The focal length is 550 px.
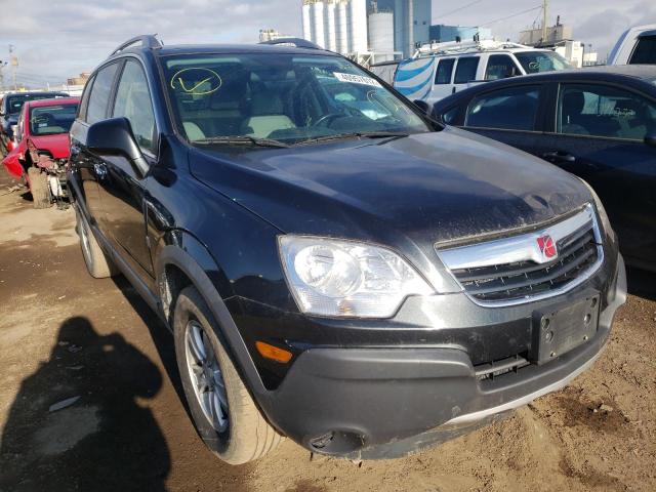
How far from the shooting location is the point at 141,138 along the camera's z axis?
296 cm

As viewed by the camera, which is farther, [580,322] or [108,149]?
[108,149]

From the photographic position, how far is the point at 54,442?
8.91ft

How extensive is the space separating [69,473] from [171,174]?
1.44 metres

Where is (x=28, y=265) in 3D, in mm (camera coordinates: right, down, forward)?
(-3127, 208, 5695)

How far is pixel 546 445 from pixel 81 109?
4.61m

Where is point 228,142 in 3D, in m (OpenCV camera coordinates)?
(-0.48, -0.49, 2.62)

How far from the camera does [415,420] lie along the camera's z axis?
5.87 feet

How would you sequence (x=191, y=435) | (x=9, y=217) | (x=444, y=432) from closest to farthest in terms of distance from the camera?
(x=444, y=432) → (x=191, y=435) → (x=9, y=217)

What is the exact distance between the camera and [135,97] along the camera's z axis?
3.22 m

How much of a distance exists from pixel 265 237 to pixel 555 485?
5.30 feet

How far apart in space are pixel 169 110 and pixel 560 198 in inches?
73.3

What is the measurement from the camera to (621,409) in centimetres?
277

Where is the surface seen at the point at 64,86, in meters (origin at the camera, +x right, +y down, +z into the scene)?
(-22.96, -13.87, 47.50)

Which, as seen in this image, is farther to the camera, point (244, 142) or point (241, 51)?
point (241, 51)

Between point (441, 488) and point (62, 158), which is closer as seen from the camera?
point (441, 488)

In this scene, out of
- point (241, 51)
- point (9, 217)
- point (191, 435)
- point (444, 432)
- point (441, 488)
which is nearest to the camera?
point (444, 432)

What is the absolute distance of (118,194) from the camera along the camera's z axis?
10.7ft

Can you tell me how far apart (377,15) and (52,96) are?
48952 mm

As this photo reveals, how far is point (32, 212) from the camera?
8438 millimetres

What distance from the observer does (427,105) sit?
3.77 m

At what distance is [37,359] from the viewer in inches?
141

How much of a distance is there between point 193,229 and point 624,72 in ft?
12.0
